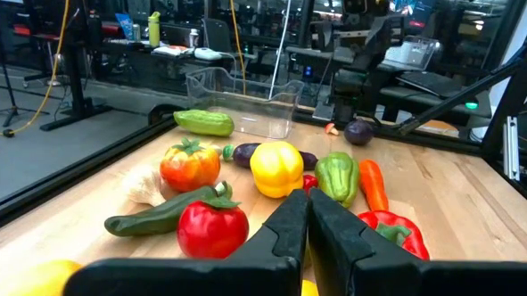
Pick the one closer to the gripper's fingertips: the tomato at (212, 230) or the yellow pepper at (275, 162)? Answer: the tomato
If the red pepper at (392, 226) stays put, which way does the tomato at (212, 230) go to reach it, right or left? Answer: right
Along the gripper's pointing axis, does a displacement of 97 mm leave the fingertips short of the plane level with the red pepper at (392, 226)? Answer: yes
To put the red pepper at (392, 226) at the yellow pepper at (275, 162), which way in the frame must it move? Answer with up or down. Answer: up
